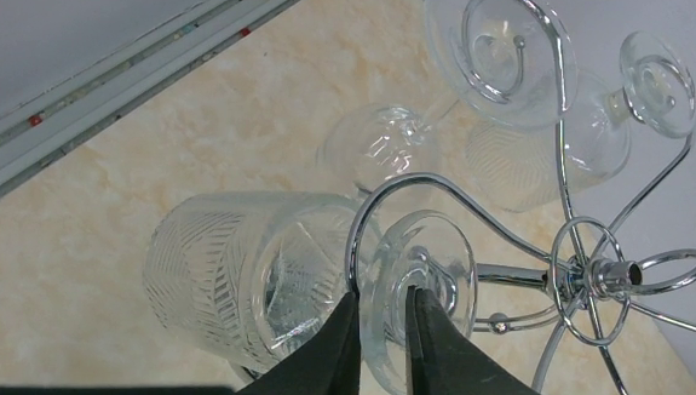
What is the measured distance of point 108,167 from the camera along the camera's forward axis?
44.5cm

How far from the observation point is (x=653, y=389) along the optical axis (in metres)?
0.729

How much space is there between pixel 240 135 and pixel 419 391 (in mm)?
444

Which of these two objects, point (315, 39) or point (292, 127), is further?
point (315, 39)

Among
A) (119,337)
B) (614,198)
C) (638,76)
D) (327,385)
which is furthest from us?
(614,198)

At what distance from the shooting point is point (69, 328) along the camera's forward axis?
40.1 centimetres

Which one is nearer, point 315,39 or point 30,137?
point 30,137

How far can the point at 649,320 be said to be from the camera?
2.509 ft

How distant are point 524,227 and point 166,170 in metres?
0.446

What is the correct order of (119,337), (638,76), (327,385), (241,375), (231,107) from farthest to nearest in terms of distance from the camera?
1. (231,107)
2. (241,375)
3. (119,337)
4. (638,76)
5. (327,385)

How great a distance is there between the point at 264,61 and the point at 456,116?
0.252m

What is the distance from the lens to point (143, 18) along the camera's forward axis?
0.504 metres

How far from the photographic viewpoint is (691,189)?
0.611 meters

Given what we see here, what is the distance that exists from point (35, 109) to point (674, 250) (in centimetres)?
74.9

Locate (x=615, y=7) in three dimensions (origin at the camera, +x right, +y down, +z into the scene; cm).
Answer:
(28.4, -20.1, 54.5)

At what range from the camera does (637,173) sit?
2.111ft

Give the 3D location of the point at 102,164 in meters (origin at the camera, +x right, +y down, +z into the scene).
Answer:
(-0.199, -0.026, 0.444)

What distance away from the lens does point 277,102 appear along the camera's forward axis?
1.769 ft

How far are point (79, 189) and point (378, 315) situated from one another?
0.355 m

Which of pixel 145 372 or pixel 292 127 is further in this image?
pixel 292 127

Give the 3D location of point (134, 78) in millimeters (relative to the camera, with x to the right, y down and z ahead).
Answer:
(-190, -106, 493)

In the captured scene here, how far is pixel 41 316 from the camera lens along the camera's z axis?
395 millimetres

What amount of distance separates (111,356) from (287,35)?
0.351m
